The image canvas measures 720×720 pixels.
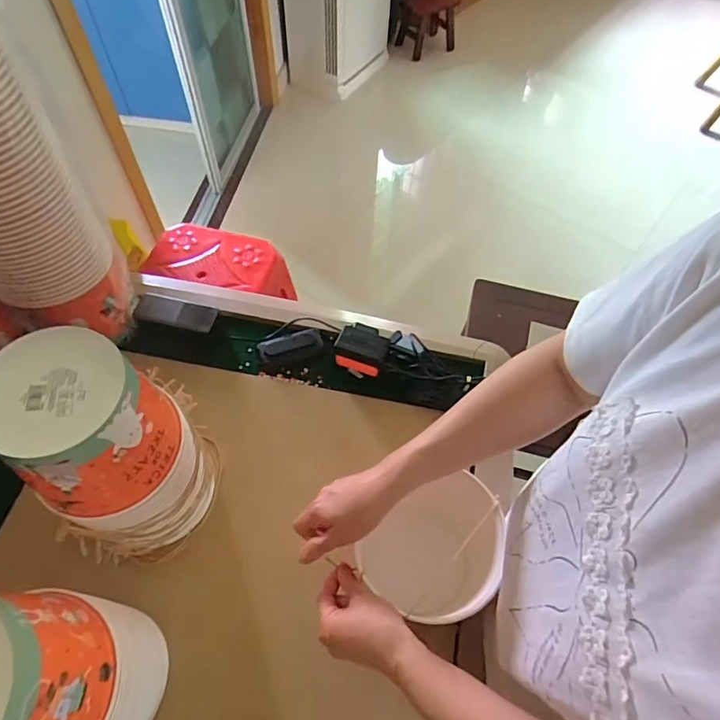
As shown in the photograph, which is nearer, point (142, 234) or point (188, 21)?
point (142, 234)

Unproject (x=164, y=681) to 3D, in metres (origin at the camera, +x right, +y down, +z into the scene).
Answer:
(-0.225, 0.371, 0.529)

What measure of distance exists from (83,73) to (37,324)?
2.585ft

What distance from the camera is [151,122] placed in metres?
2.31

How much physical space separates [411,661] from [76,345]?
41.4 centimetres

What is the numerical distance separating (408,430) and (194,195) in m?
1.94

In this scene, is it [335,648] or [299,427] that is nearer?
[335,648]

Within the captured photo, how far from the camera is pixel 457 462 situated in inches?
18.39

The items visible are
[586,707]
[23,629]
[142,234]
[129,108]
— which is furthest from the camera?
[129,108]

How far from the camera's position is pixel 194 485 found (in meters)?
0.58

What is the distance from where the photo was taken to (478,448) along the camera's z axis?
46.6cm

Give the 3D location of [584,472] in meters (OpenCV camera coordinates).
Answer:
(0.157, 0.080, 0.343)

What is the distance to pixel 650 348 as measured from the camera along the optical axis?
0.34 metres

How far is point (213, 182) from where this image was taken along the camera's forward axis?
7.361 feet

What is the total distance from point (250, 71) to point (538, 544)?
8.249 ft

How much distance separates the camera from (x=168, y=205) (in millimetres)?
2215

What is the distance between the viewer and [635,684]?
255mm

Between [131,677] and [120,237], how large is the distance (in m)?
1.02

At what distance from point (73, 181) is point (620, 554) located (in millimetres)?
706

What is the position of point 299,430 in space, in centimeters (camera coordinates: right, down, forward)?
(-9.3, 10.9, 73.4)

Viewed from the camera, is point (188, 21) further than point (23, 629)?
Yes

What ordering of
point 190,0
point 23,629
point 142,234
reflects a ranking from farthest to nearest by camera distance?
point 190,0 → point 142,234 → point 23,629

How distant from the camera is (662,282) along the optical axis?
0.34 metres
